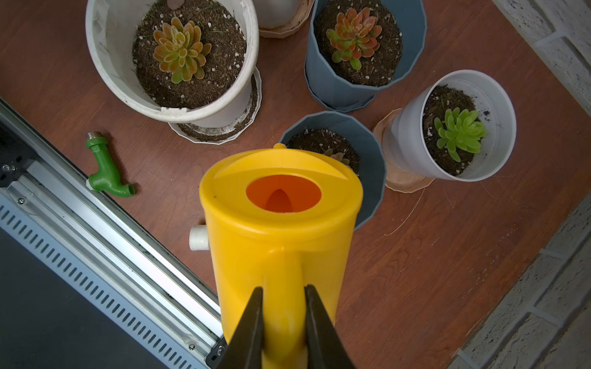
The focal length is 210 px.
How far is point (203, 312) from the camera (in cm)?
35.5
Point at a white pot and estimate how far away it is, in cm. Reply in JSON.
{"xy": [405, 148], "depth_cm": 28.2}
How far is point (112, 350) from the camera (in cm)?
34.3
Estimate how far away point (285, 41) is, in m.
0.356
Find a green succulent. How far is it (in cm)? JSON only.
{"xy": [464, 132], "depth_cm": 26.5}
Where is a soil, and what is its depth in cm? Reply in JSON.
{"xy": [378, 67], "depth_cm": 27.4}
